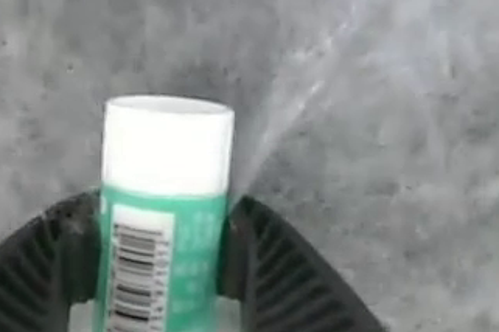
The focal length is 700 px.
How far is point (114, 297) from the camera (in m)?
0.114
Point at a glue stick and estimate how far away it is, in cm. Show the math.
Position in the image: (165, 145)
Opposite edges: (99, 285), (215, 293)
Size in the image = sqrt((215 - 99)**2 + (293 - 285)**2) = 116 px
Physical size ~ 1.9 cm
Depth = focal length * physical size / size in the image = 700 * 1.9 / 116 = 11.5 cm
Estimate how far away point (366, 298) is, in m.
0.142
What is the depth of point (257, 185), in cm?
13.4
